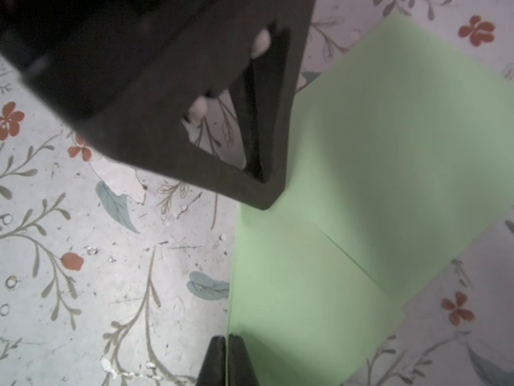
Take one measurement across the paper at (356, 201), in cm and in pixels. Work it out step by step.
Real span ≈ 16.8 cm
Edges: (230, 332), (485, 68)
Span in pixels = √((485 − 230)² + (332 − 68)²) = 367 px
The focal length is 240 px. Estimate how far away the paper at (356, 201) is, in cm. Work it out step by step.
Distance from the camera = focal length × real span / span in pixels = 240 × 16.8 / 367 = 11.0 cm
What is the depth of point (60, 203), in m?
0.12
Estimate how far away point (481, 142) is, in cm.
11.1
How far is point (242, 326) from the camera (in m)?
0.10
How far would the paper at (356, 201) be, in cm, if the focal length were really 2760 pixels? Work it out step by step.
Distance from the camera = focal length × real span / span in pixels = 2760 × 16.8 / 367 = 126.3 cm
